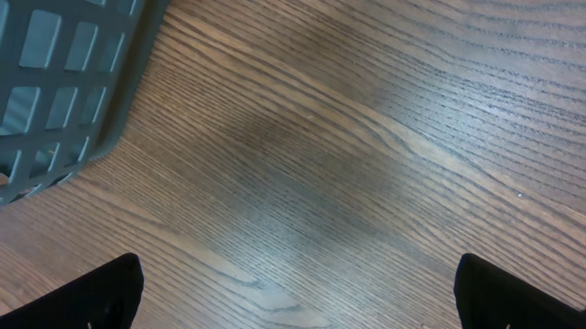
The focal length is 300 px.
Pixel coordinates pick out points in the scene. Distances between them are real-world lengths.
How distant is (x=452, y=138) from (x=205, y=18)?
0.623 ft

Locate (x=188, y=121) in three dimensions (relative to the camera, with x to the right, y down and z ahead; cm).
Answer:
(-8.3, -3.4, 23.0)

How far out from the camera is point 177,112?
231 mm

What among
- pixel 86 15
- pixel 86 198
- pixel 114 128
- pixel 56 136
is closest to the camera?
pixel 86 15

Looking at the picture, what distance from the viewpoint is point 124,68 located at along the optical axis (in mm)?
204

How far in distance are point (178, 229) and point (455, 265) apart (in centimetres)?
21.7

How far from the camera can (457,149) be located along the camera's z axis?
7.63 inches

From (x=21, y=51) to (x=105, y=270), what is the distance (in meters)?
0.11

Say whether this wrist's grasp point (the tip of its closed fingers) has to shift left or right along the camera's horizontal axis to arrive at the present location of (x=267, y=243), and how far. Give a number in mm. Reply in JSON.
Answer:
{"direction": "left", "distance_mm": 20}

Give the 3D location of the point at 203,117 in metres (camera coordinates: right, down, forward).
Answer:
(-0.070, -0.037, 0.227)

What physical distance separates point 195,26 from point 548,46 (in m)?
0.23

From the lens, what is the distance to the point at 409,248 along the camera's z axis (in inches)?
8.36

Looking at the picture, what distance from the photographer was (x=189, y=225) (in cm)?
24.8

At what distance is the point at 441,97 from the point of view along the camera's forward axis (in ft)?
0.62

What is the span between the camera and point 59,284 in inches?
11.57

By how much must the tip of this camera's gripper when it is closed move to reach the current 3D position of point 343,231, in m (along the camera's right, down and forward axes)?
(0.037, 0.015, 0.125)

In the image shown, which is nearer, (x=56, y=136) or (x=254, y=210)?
(x=56, y=136)

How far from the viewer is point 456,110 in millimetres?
190

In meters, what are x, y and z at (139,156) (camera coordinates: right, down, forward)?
(-0.129, -0.007, 0.245)

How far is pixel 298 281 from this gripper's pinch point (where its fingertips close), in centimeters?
15.3

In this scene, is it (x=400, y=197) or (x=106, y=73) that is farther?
(x=400, y=197)

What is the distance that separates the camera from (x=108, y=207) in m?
0.26

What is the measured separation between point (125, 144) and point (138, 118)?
27mm

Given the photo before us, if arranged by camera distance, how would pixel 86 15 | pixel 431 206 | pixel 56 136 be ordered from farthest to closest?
pixel 431 206, pixel 56 136, pixel 86 15

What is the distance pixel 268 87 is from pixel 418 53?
0.10m

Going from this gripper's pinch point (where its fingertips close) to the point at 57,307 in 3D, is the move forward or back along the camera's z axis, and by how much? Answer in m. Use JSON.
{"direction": "back", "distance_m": 0.032}
